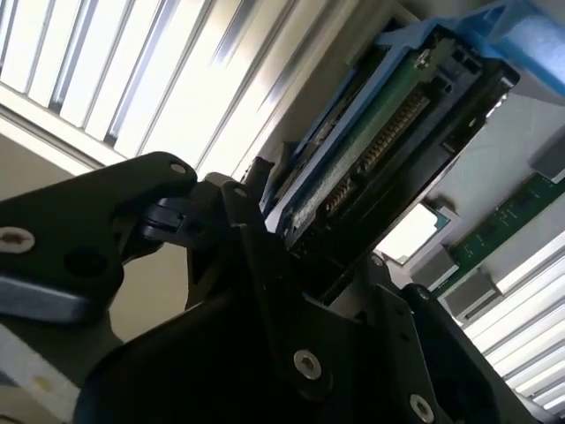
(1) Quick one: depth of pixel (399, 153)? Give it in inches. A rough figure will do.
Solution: ~4 in
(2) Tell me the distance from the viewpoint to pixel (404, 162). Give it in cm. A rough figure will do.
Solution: ~10 cm
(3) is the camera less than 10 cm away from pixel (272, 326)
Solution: yes
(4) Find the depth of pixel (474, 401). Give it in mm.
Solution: ~84 mm
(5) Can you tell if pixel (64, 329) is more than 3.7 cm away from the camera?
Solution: yes
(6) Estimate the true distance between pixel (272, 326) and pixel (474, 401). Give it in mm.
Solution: ~56 mm
